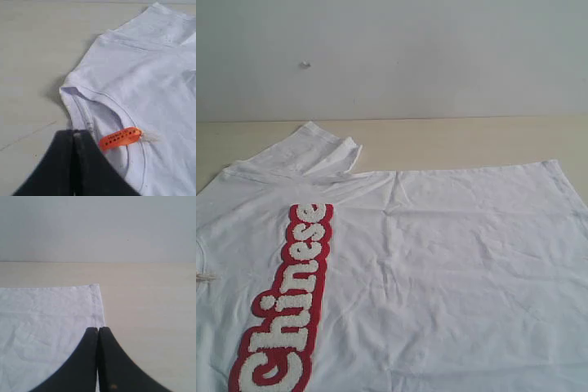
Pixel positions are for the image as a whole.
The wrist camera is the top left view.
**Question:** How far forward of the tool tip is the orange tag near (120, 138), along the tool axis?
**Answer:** roughly 18 cm

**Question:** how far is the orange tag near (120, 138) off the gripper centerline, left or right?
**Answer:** right: 5 cm

